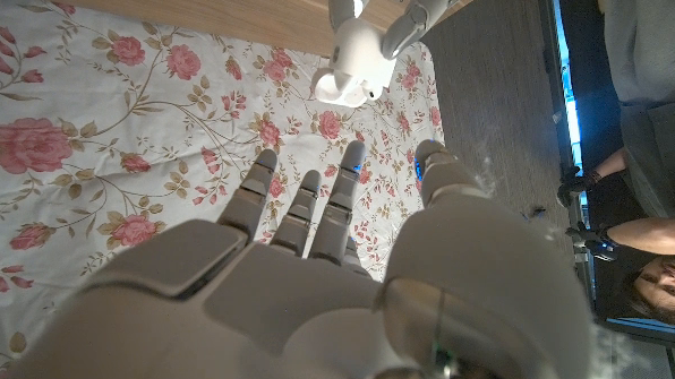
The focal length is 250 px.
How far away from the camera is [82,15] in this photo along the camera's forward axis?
1.520 feet

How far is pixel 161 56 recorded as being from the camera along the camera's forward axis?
0.53 m

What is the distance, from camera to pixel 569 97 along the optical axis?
1448 millimetres

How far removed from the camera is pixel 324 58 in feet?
2.63

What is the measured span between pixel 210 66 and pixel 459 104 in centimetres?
167.8

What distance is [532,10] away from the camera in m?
1.47

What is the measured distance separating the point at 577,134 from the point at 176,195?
1.99 metres

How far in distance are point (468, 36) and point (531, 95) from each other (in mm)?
528

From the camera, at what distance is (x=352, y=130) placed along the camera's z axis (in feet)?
2.74

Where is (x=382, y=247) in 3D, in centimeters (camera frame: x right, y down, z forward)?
(15.7, 18.6, 86.0)

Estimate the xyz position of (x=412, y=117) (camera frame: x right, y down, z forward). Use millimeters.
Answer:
(312, -274, 1034)

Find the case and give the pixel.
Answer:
[350, 71]

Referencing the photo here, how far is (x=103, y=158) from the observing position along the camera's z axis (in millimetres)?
469

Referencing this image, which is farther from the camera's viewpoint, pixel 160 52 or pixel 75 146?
pixel 160 52

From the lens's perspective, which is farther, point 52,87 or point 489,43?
point 489,43

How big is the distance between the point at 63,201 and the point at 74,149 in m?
0.08

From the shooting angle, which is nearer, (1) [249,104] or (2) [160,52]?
(2) [160,52]

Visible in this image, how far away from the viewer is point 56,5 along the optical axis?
1.452ft
